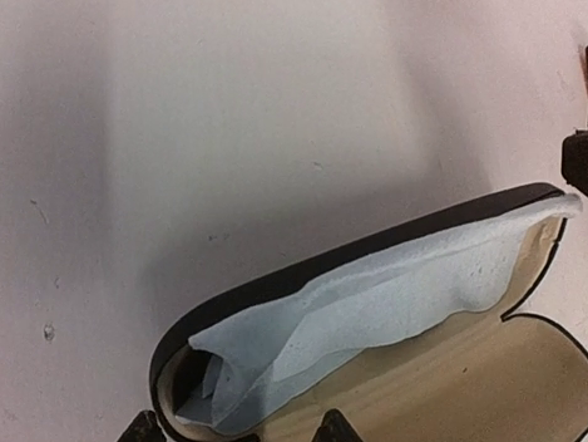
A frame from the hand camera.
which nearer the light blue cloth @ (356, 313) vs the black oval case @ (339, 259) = black oval case
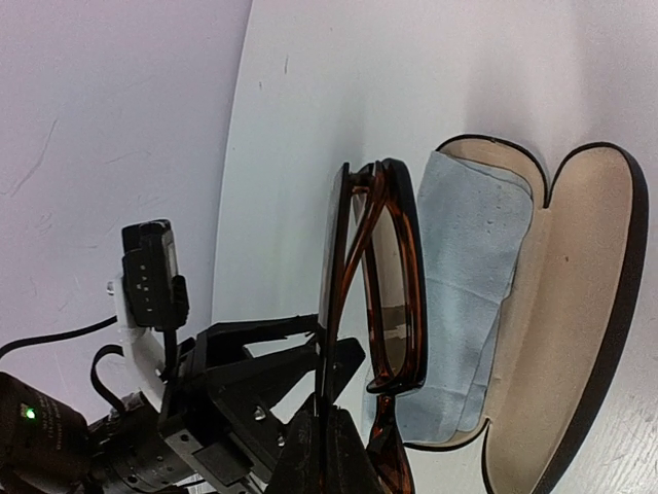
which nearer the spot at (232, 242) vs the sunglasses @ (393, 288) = sunglasses @ (393, 288)
